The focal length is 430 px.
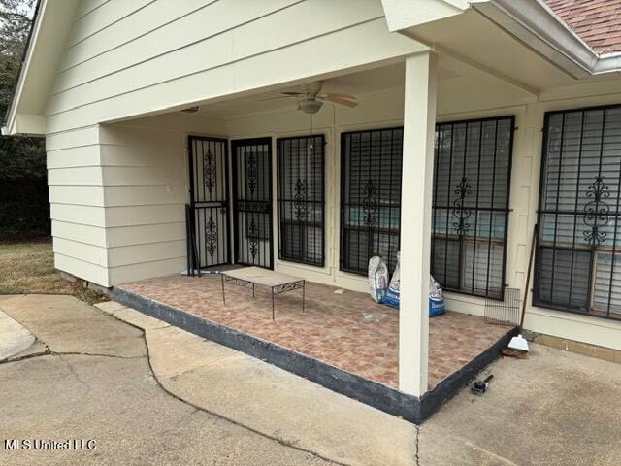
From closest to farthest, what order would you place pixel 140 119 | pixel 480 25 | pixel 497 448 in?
pixel 480 25 < pixel 497 448 < pixel 140 119

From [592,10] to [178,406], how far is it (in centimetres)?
456

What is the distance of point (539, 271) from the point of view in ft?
13.0

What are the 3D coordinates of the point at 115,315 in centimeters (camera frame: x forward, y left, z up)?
(506, 231, -97)

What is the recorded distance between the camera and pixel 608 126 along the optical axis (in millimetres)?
3514

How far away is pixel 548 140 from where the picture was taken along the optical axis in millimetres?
3812

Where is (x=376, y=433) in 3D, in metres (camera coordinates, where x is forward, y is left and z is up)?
(2.61, -0.41, -1.22)

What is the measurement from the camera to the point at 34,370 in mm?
3580

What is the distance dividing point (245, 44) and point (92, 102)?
122 inches

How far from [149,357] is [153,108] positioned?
8.13 ft

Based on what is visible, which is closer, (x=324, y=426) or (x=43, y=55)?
(x=324, y=426)

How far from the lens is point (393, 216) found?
491cm

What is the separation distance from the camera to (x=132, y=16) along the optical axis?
4.61 meters

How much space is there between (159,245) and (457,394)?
447 centimetres

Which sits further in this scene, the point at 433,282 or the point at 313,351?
the point at 433,282

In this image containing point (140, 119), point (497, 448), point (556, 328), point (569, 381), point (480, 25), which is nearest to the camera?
point (480, 25)

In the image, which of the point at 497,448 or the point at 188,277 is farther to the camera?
the point at 188,277

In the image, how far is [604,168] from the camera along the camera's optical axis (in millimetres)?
3545

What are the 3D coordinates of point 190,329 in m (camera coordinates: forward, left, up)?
(4.41, 1.24, -1.00)

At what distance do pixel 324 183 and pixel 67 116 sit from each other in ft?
12.5

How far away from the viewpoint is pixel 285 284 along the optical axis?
4.34 meters

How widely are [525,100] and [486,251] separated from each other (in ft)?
4.77

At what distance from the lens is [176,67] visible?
404 cm
